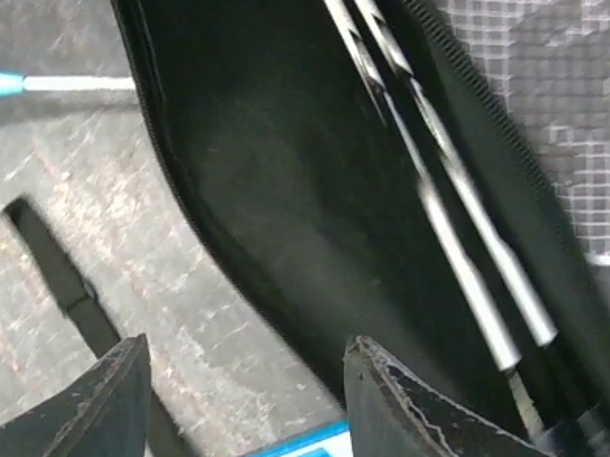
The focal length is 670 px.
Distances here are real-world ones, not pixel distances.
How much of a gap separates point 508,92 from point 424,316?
0.441ft

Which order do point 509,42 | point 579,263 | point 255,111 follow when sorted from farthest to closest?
point 509,42
point 255,111
point 579,263

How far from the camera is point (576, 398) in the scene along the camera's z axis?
1.098ft

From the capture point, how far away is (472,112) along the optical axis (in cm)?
32.9

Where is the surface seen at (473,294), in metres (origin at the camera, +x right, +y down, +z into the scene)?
(0.084, 0.034, 0.343)

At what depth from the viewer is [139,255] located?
15.56 inches

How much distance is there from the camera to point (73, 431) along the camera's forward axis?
87 millimetres

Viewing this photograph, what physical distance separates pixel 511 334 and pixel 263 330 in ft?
0.442

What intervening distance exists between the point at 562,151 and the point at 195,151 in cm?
20.0

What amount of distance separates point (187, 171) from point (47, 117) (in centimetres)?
10.7

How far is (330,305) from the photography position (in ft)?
1.184

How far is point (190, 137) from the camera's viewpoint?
0.372 meters

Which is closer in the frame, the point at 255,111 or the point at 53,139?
the point at 255,111

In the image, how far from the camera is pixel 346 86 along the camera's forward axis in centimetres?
35.2

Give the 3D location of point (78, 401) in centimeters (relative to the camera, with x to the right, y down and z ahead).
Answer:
(-3.5, 2.7, 10.0)

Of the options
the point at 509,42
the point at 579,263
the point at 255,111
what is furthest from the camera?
the point at 509,42

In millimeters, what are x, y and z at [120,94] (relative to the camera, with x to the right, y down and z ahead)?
(-113, -82, 408)

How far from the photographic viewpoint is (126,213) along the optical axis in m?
0.399

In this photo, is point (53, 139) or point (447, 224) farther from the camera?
point (53, 139)

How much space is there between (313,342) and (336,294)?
3.0cm

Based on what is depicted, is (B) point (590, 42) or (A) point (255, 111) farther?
(B) point (590, 42)

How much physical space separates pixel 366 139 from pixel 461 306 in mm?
98

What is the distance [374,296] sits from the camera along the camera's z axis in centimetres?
35.6
